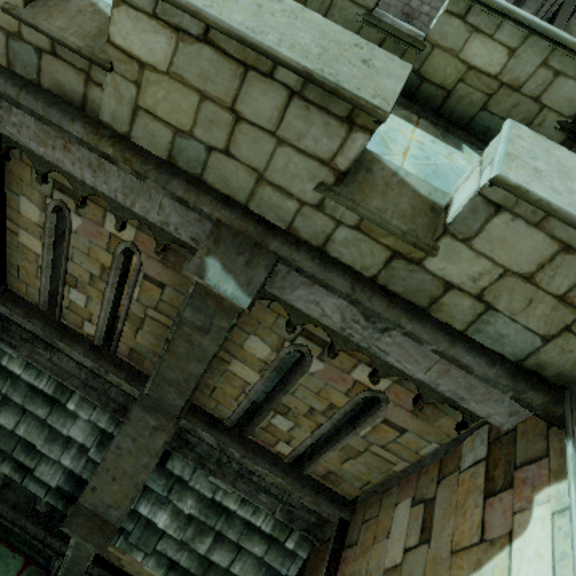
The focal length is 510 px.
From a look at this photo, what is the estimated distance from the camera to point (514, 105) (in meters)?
6.29

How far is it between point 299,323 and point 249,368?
136cm

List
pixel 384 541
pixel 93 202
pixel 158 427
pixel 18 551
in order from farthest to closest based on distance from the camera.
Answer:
pixel 18 551, pixel 158 427, pixel 384 541, pixel 93 202

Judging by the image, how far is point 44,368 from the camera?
813 centimetres

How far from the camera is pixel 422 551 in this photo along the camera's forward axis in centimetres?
611

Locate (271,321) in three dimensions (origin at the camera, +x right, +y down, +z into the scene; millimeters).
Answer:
(-196, 331, 5789)

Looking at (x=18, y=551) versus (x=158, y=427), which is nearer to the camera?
(x=158, y=427)

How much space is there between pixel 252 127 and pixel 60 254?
4.15 m

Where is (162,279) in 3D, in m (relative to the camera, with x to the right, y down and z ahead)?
(-1.47, -0.12, 5.97)

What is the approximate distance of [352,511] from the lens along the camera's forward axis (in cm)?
785

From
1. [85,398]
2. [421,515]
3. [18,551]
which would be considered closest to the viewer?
[421,515]

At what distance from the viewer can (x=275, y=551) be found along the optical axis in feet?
28.1

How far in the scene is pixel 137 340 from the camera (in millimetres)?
7136

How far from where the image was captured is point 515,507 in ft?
16.5

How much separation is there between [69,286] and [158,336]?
4.51 ft

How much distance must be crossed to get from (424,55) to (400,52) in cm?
30

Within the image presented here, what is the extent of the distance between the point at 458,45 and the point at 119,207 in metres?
4.46

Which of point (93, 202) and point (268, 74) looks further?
point (93, 202)

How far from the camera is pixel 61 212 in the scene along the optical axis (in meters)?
6.02

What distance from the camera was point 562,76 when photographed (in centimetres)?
587

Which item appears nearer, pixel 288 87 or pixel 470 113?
pixel 288 87

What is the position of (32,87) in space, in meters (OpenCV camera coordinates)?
(-2.28, -1.78, 4.21)

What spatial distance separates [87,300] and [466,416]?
4803 mm
